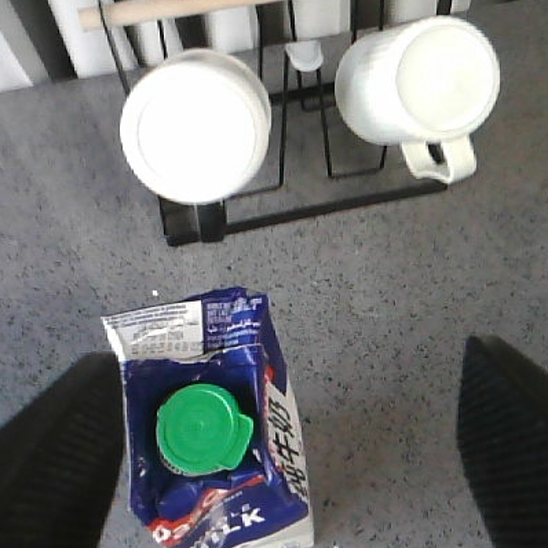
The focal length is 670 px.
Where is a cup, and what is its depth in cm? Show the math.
Pixel: (417, 83)
Opposite edges: (398, 144), (437, 17)
Size in pixels = sqrt((437 - 398)^2 + (144 - 17)^2) = 133 px
Real size: about 8.1 cm
Distance = focal length * real size / size in pixels = 670 * 8.1 / 133 = 40.8 cm
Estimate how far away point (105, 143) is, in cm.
58.6
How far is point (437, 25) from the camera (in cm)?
41.5
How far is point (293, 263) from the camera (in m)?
0.516
